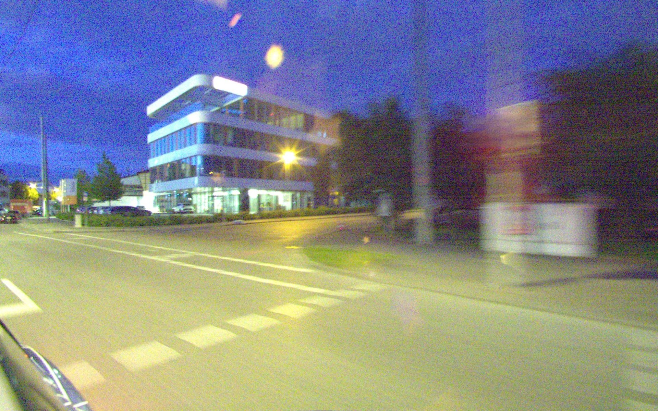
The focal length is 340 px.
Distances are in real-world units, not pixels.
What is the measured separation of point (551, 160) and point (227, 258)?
41.1 ft

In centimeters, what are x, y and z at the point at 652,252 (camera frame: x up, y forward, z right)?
(-131, 966, 929)

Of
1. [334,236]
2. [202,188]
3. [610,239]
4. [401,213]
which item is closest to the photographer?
[610,239]

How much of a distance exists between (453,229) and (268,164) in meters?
31.6

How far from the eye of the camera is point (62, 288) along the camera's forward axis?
802 cm

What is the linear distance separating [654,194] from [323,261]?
995cm

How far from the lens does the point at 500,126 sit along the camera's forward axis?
623cm

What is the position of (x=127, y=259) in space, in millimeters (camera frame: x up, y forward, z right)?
(-2121, 13466, -7747)

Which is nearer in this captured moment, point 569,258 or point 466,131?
point 569,258

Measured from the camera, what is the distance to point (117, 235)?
88.1 ft

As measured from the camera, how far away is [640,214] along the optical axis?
11199 millimetres

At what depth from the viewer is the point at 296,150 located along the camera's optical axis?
4844 centimetres

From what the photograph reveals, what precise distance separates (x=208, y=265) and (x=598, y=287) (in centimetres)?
1040

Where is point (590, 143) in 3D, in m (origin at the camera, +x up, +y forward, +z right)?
(1.53, 8.87, 6.91)

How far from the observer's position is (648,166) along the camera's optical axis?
9.86 m

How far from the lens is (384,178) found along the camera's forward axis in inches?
624

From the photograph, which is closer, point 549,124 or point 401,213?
point 549,124

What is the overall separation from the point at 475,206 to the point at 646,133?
908 centimetres

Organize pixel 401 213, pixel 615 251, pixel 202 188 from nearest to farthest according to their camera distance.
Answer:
pixel 615 251
pixel 401 213
pixel 202 188

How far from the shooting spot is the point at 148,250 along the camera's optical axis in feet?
56.5

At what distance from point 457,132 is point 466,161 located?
1387 millimetres

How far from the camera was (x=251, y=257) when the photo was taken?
13.7 meters

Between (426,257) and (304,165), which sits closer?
(426,257)
